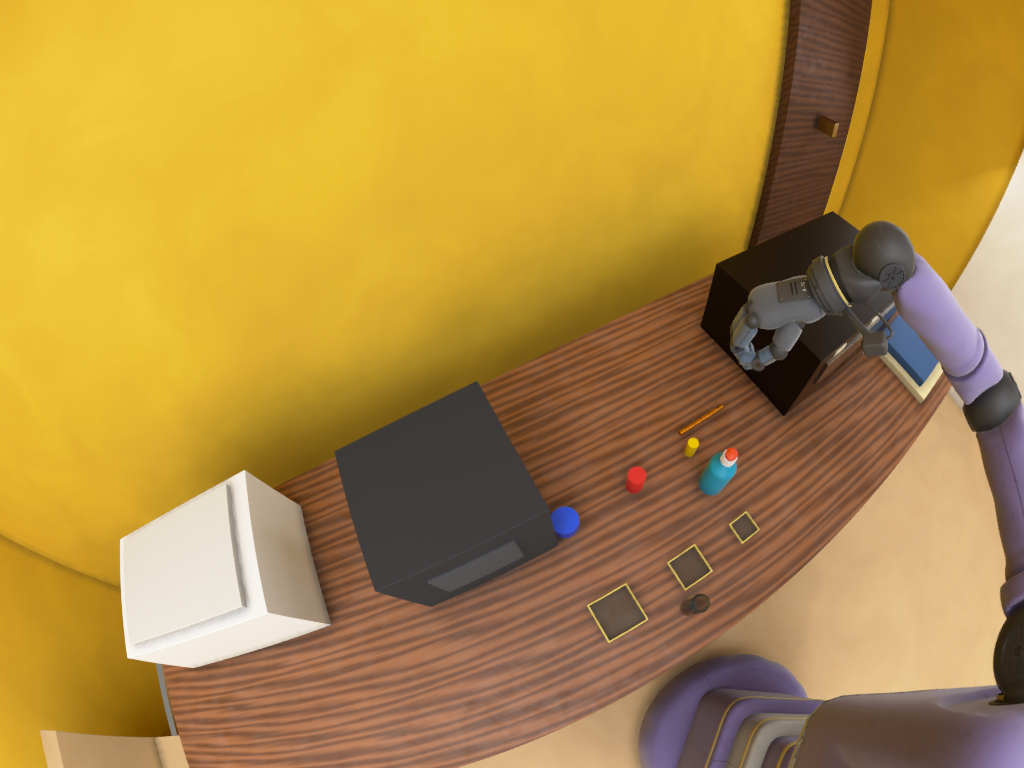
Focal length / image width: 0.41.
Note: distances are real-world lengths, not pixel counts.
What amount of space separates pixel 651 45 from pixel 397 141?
2.197ft

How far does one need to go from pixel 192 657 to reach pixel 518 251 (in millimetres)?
1269

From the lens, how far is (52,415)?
2.130 ft

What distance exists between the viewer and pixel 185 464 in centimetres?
103.9

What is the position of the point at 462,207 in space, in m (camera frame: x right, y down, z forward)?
(-0.116, -0.415, 0.918)

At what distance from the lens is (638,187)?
109.2cm

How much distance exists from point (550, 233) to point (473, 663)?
3.383 ft

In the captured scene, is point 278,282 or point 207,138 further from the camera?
point 278,282

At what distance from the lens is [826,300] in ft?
1.092

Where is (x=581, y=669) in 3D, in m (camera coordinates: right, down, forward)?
(0.116, 0.476, 0.577)

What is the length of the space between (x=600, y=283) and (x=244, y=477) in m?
1.159

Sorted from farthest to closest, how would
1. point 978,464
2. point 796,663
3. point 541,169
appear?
point 978,464 → point 796,663 → point 541,169

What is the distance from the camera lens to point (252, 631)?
1.791 feet

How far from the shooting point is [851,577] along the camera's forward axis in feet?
3.626

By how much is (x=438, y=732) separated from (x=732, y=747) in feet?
2.235

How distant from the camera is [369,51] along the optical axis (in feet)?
1.851

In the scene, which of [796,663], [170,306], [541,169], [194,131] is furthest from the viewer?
[796,663]

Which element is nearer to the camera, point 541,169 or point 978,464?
point 541,169

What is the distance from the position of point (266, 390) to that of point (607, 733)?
4.942 ft

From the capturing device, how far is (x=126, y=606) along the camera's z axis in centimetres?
49.8

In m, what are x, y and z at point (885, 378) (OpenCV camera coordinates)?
(0.946, -0.014, 0.760)

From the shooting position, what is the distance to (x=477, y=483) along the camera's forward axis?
559mm

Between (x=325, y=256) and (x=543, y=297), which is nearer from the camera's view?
(x=325, y=256)
